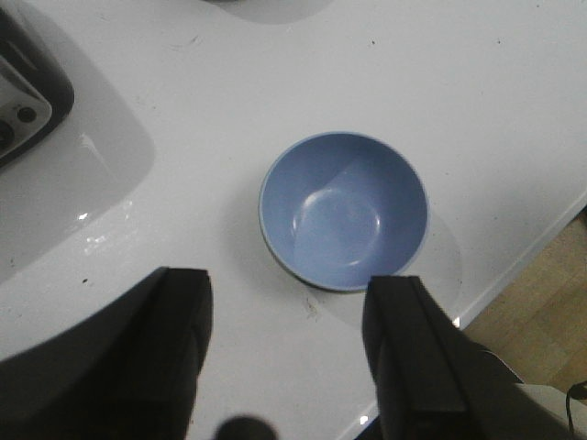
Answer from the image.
Q: Does the spot at (208, 407) or the spot at (506, 353) sit farther from the camera?
A: the spot at (506, 353)
Q: Does the spot at (515, 325) or the spot at (8, 166) sit farther from the camera?
A: the spot at (515, 325)
Q: Does the spot at (387, 279) or the spot at (83, 139) sit farther from the camera?
A: the spot at (83, 139)
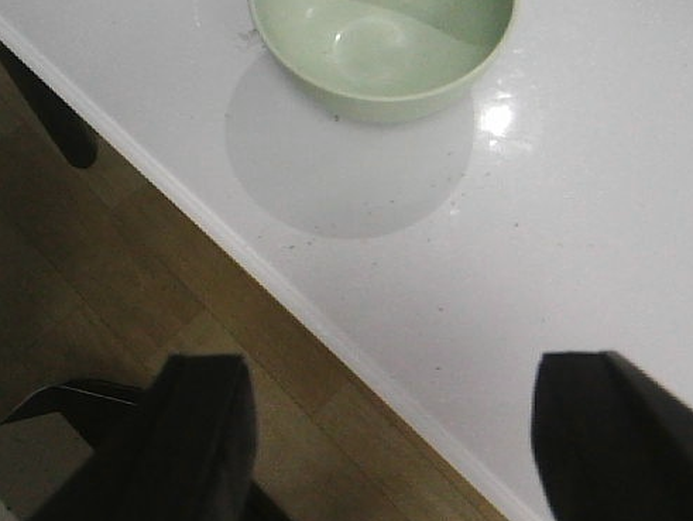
Q: Does the spot at (65, 158) or the spot at (102, 487) sit farther from the camera?
A: the spot at (65, 158)
Q: Does the spot at (333, 394) or the spot at (518, 79) sit farther from the camera?
A: the spot at (333, 394)
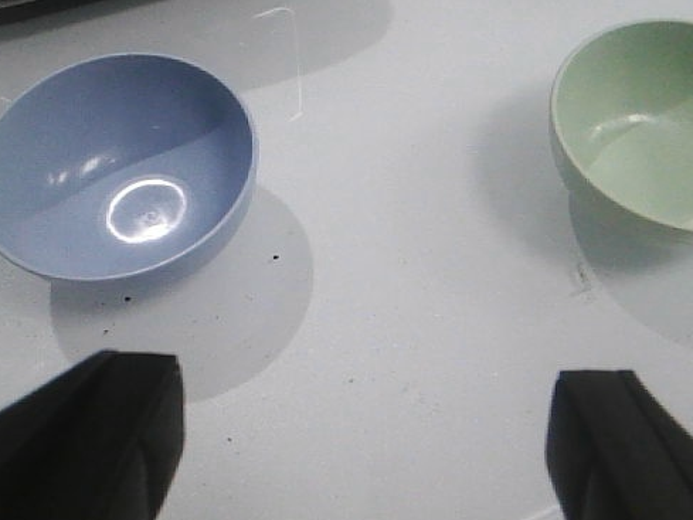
Q: Does the spot at (665, 190) or the spot at (561, 488) sit farther from the camera?
A: the spot at (665, 190)
Q: Does the spot at (41, 19) or the spot at (209, 420) sit farther from the camera?
A: the spot at (41, 19)
